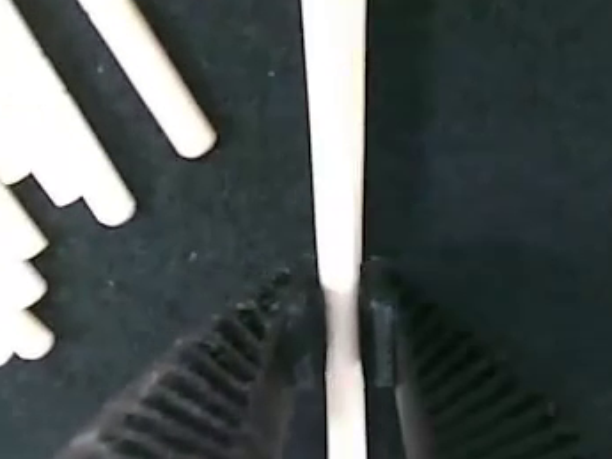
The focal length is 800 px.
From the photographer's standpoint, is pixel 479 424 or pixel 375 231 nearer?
pixel 479 424

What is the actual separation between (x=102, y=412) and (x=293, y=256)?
4.5cm

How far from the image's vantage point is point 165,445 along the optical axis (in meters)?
0.10

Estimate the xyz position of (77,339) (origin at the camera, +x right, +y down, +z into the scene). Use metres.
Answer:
(-0.038, 0.018, 0.142)

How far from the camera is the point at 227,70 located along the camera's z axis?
4.72 inches

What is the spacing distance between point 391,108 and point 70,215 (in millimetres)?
53

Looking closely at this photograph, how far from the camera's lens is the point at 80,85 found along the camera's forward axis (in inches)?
4.81

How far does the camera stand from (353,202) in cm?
12.6

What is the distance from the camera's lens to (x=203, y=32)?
0.12 metres

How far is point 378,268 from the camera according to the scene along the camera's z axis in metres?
0.13

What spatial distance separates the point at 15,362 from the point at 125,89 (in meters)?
0.05

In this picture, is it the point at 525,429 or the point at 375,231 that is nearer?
the point at 525,429

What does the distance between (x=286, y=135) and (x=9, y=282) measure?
0.05 m

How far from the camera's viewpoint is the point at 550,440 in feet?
0.30

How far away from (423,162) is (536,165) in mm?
18

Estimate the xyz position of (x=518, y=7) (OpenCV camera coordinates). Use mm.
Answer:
(31, -33, 114)

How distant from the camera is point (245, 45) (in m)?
0.12

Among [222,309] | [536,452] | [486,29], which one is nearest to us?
[536,452]

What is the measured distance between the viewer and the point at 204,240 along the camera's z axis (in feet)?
0.44

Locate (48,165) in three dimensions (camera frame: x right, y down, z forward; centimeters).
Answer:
(-3.8, -1.0, 12.5)

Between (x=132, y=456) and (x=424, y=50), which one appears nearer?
(x=132, y=456)

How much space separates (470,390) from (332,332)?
36mm

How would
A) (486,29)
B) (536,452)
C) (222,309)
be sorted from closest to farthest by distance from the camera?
(536,452) → (486,29) → (222,309)
